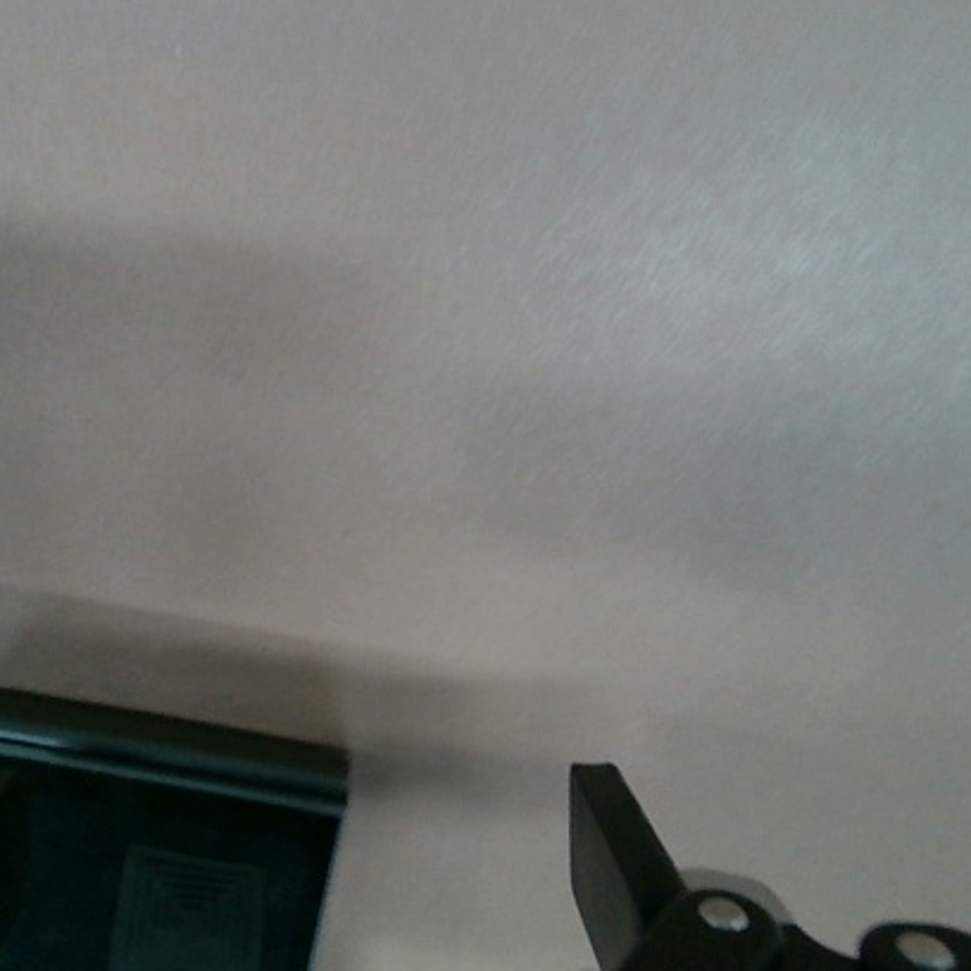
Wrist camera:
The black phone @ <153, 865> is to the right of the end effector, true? nope
